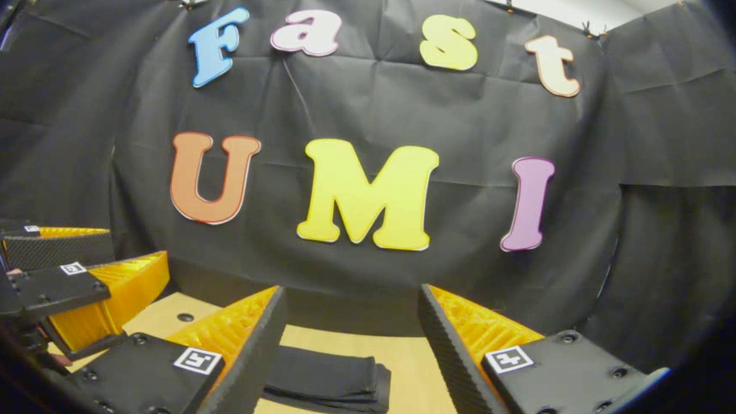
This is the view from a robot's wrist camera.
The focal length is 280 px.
Q1. Guess how far pixel 138,246 is from the lens. Give it in metres.
A1. I'd estimate 0.791 metres.

Q2. Compute the depth of pixel 547,150 in camera coordinates. Give it in metres.
A2. It's roughly 0.802 metres from the lens.

Q3. Please compute the straight-line distance between pixel 337,286 and pixel 557,111. Give it in metres.
A3. approx 1.050 metres

Q4. How far does the camera sit from pixel 297,168, in metres?
A4. The depth is 0.797 metres.

Q5. Report the depth value at pixel 557,111. Give it in metres.
A5. I'd estimate 0.809 metres.

